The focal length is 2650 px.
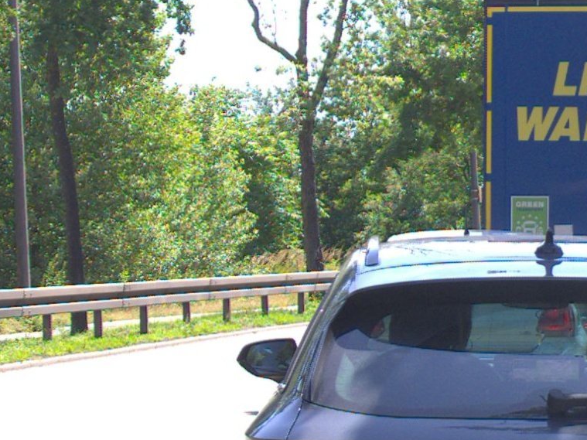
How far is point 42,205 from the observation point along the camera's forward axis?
137 ft

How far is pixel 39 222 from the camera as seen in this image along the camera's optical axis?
4769 centimetres

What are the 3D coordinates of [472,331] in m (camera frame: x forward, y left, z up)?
(6.37, -0.43, -0.27)

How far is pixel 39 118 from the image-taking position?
137 ft

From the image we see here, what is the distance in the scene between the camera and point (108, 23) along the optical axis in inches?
1367

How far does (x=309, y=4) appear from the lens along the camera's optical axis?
151 feet

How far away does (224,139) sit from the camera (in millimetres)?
56112

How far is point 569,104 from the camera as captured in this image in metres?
27.6

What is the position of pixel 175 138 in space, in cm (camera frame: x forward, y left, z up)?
(4829, 214, 148)

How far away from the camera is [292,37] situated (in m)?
46.2

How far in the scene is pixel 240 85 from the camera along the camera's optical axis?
56.8 m
